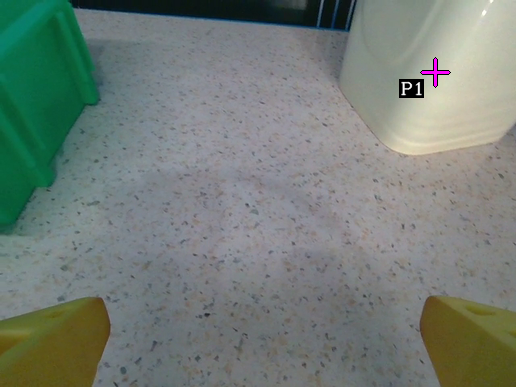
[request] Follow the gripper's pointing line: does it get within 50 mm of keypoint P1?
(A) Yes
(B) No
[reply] B
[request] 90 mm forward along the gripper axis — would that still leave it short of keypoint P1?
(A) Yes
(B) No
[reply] A
